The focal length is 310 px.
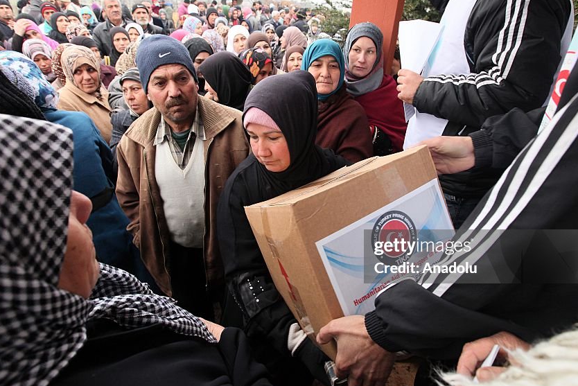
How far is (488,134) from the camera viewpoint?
1.36 metres

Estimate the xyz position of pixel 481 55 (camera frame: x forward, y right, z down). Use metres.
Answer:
(1.51, 0.96, -0.69)

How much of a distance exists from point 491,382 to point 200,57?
437 cm

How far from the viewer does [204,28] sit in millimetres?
10051

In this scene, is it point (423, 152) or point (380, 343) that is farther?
point (423, 152)

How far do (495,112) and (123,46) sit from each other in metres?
6.68

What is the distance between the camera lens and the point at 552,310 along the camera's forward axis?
0.71m

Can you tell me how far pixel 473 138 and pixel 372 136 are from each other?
1442 mm

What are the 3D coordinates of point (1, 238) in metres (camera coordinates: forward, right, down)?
(0.56, -0.50, 0.08)

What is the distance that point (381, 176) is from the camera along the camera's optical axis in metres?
1.12

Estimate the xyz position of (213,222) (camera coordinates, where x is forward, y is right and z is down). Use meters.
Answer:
(2.10, -0.50, 0.19)

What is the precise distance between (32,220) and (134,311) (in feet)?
1.48

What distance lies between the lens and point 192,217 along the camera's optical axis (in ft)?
7.15

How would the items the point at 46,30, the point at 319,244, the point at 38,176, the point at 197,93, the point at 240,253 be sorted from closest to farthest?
the point at 38,176 < the point at 319,244 < the point at 240,253 < the point at 197,93 < the point at 46,30

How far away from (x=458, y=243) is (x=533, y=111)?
87cm

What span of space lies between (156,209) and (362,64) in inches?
87.3

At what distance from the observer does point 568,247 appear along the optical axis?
26.9 inches

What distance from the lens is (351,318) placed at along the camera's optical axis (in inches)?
40.9

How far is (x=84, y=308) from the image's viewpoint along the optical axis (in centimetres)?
74

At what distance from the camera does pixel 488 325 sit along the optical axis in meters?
0.75

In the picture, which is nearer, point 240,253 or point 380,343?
point 380,343

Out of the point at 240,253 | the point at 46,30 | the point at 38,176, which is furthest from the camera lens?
the point at 46,30

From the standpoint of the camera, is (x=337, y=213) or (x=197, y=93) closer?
(x=337, y=213)
